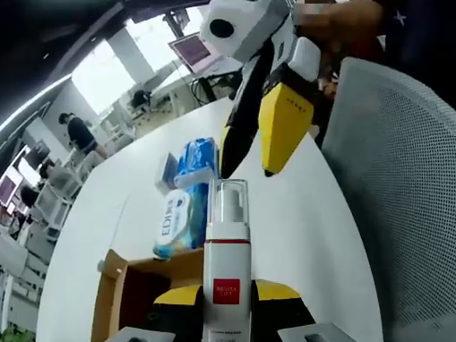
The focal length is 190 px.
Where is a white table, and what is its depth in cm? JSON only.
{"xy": [313, 226], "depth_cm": 27.7}
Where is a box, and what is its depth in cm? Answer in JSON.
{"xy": [120, 297], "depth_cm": 23.1}
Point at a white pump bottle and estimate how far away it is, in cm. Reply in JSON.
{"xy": [226, 279], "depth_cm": 9.9}
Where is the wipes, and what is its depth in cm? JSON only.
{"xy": [174, 226], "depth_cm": 31.1}
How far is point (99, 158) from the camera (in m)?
2.619
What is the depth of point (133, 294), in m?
0.251
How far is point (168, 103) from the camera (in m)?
3.662
